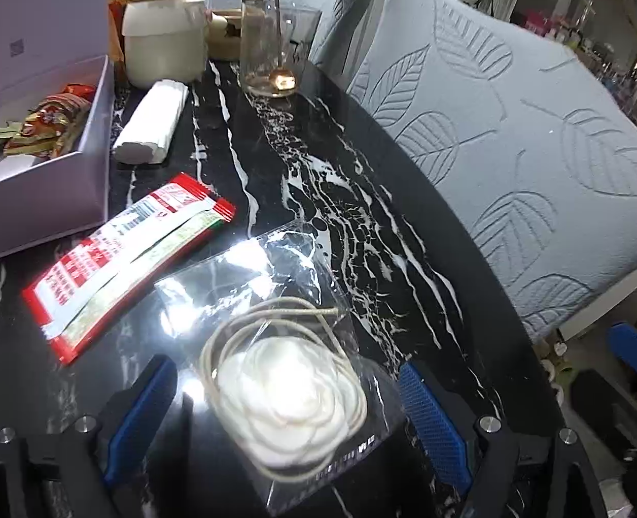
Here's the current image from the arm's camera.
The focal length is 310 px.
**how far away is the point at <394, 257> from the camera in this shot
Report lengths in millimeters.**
about 209 mm

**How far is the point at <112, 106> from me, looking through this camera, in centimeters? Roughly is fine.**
about 24 cm

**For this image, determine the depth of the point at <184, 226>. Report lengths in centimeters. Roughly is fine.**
about 17 cm

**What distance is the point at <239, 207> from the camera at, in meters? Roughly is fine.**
about 0.20 m

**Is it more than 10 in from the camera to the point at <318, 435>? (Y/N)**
N

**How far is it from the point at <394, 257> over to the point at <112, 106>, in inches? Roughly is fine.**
about 12 in

